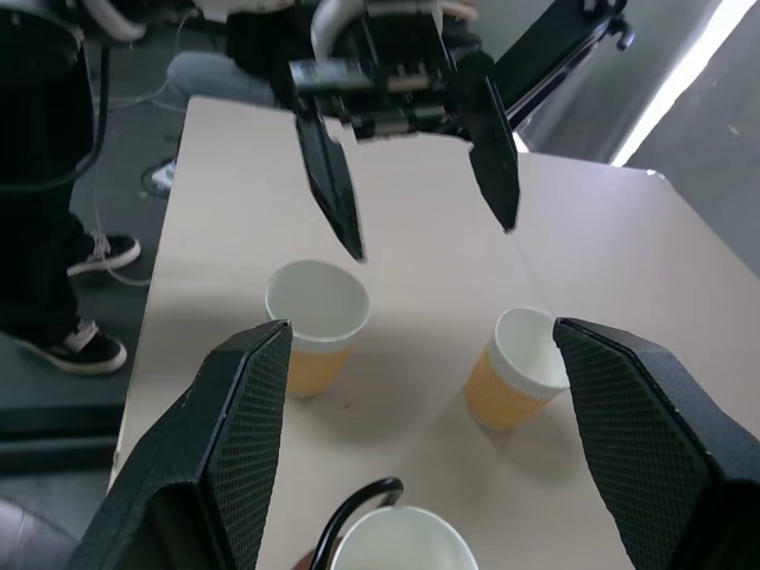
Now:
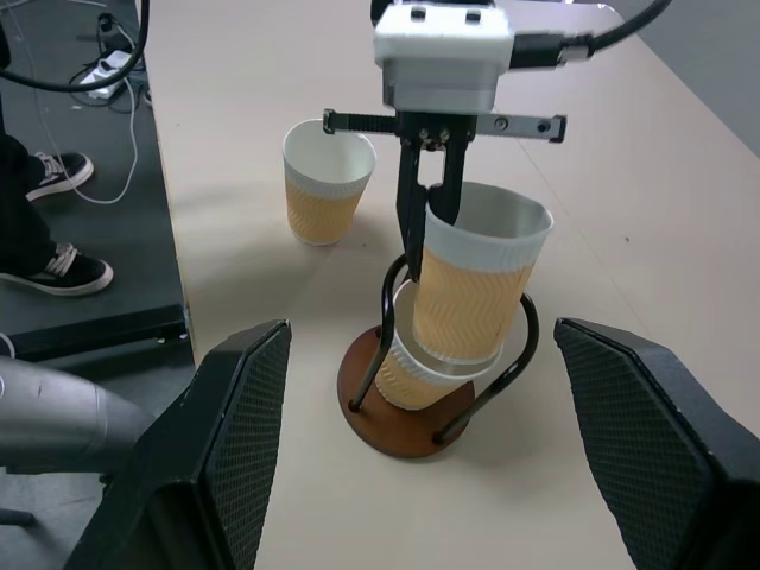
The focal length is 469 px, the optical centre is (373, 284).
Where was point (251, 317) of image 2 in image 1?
hidden
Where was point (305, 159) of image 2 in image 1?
[290, 305]
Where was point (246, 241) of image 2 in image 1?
hidden
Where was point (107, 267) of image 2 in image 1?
[122, 350]
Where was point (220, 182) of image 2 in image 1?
[208, 307]
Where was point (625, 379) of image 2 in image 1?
on the gripper
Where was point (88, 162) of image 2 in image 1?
[137, 245]
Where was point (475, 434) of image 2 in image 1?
out of view
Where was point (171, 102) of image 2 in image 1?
[186, 217]
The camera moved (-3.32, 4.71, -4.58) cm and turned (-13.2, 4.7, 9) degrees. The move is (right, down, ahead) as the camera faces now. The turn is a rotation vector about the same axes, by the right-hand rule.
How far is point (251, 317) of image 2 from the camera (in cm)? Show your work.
Same point in image 1: hidden, so can't triangulate
Depth by eye ~ 35.6 cm
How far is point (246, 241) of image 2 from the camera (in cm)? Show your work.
Same point in image 1: hidden, so can't triangulate
Depth by eye ~ 39.4 cm
